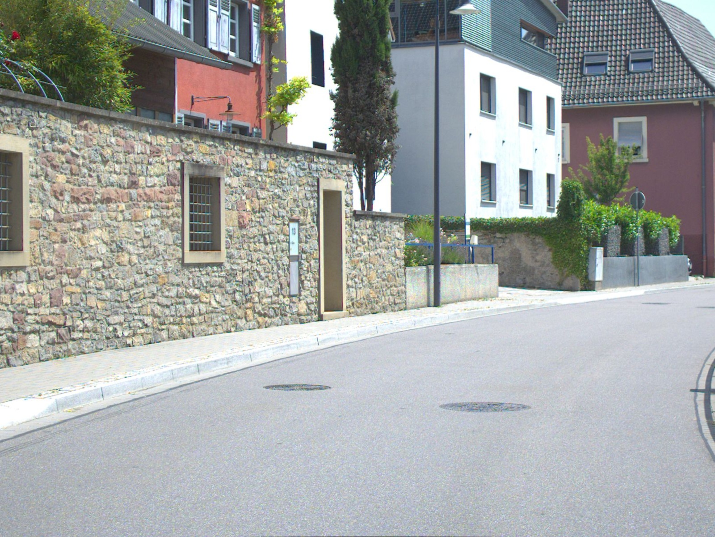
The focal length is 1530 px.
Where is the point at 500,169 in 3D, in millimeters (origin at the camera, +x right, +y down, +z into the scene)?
(4742, -3245, 50657)

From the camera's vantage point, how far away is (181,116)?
23450mm

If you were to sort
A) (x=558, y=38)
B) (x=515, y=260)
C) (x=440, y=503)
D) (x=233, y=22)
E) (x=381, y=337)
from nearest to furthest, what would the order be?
(x=440, y=503), (x=381, y=337), (x=233, y=22), (x=515, y=260), (x=558, y=38)

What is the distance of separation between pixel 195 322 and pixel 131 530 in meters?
13.0

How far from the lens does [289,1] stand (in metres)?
30.9

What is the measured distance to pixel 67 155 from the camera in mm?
17551

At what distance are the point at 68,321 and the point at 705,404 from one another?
7182 millimetres

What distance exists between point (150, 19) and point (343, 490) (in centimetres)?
1462

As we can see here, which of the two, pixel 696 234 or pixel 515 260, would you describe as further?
pixel 696 234

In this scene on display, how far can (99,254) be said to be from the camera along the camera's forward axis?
724 inches

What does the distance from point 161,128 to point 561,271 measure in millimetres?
26470

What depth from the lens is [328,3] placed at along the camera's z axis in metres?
34.0

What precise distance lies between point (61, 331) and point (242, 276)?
5.55 m

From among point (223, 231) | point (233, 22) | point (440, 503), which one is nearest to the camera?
point (440, 503)

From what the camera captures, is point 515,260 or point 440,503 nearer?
point 440,503

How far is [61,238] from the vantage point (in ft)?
57.3

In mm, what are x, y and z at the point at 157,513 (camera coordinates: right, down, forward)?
(-1133, 1376, 8692)

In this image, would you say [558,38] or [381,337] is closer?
[381,337]

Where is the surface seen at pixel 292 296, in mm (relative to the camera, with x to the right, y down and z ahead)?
(-1037, 454, 24487)

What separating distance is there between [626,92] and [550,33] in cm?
727

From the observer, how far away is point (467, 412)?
46.5ft

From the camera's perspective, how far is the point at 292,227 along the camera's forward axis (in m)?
24.5

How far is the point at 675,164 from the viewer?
62.9 meters
